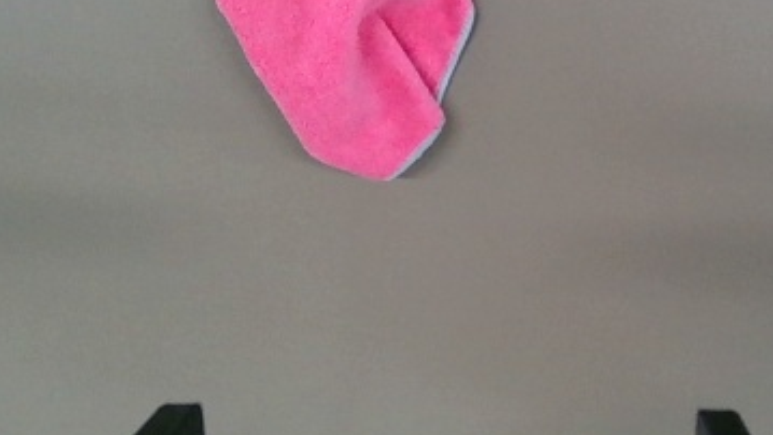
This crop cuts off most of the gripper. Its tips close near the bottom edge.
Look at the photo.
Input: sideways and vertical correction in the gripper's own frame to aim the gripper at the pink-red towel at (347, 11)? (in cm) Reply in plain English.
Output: To center the pink-red towel at (347, 11) on the tool axis, the gripper moves 9.0 centimetres left and 8.8 centimetres up.
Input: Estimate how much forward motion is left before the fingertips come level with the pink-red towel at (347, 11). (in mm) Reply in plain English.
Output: The pink-red towel at (347, 11) lies ahead of the gripper tips, along the gripper axis, by 375 millimetres.
